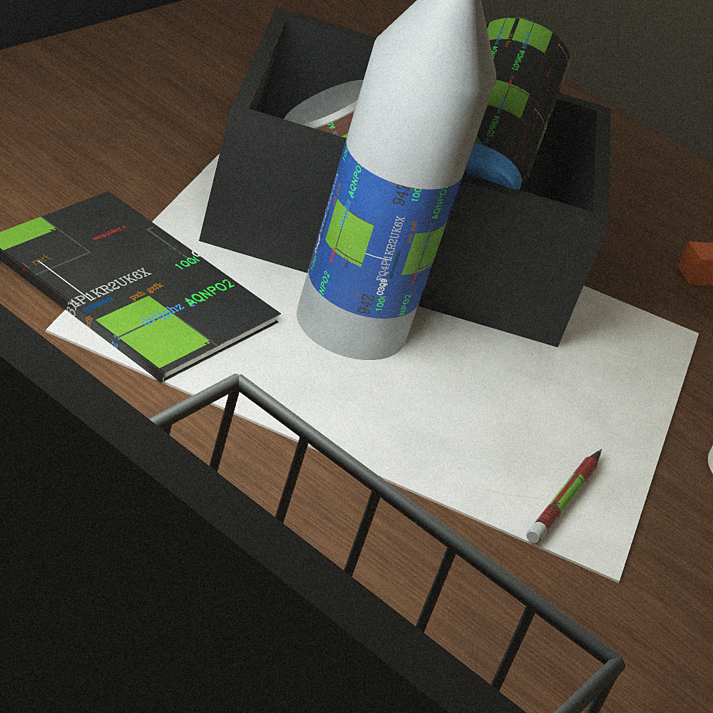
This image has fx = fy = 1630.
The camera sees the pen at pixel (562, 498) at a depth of 1.14 m.
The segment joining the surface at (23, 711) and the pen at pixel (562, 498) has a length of 0.57 m.
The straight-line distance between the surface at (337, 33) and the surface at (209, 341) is 0.34 m.
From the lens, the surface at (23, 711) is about 0.64 m away.
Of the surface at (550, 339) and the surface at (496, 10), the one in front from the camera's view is the surface at (550, 339).
